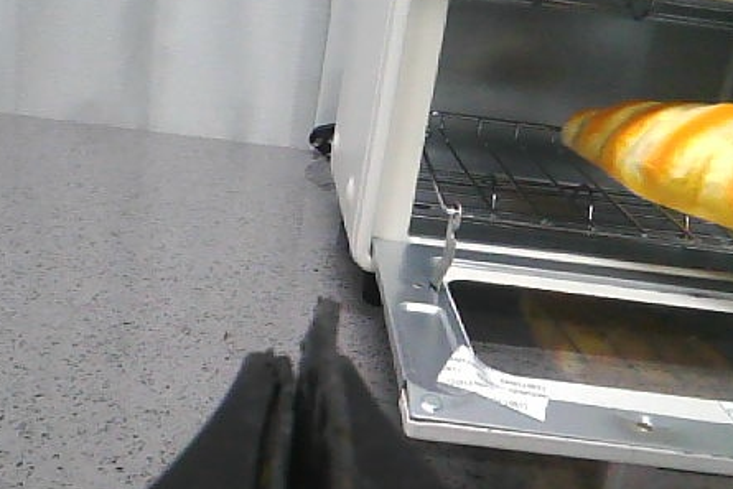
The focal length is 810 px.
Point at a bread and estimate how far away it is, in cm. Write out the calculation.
Location: (712, 162)
Opposite edges: (689, 212), (725, 104)
Apparent size = sqrt((725 - 689)**2 + (212 - 104)**2) = 114 px
True size ~ 5.8 cm
Depth = focal length * true size / apparent size = 810 * 5.8 / 114 = 41.2 cm
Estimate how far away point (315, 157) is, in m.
0.77
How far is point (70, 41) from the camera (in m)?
0.74
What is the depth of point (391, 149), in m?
0.39
